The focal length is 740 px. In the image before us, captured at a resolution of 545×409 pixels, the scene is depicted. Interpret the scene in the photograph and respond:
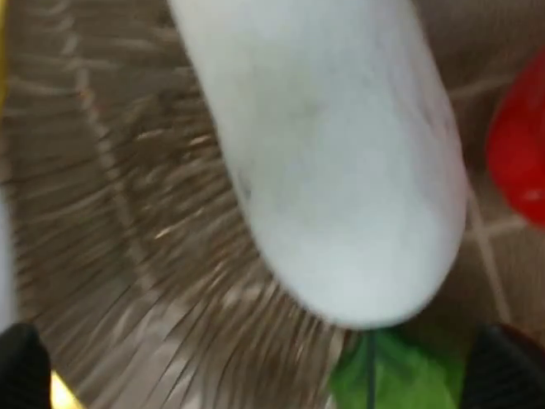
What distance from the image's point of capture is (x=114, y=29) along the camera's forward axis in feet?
0.701

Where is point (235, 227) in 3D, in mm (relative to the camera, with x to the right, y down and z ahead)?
(-11, 7, 218)

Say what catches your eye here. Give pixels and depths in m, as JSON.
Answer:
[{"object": "plate", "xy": [97, 159], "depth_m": 0.217}, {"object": "white radish", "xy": [311, 111], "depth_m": 0.169}]

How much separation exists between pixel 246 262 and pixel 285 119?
63 millimetres

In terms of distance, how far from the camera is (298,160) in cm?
17.1

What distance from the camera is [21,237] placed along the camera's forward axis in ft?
0.723

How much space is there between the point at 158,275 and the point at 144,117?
4.7 cm

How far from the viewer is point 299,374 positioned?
0.222 metres

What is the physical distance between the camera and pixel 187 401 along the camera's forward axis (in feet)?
0.743

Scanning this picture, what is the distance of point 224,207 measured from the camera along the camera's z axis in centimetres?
21.7

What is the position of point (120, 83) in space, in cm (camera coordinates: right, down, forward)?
(-4.4, -3.5, 21.5)

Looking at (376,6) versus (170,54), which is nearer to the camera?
(376,6)

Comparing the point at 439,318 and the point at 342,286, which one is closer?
the point at 342,286

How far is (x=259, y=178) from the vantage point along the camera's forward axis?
0.579 feet

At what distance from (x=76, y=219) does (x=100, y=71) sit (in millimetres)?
44

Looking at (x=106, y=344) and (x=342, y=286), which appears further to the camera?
(x=106, y=344)

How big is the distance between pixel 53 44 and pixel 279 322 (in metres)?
0.105

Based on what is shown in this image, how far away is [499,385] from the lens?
10.4cm
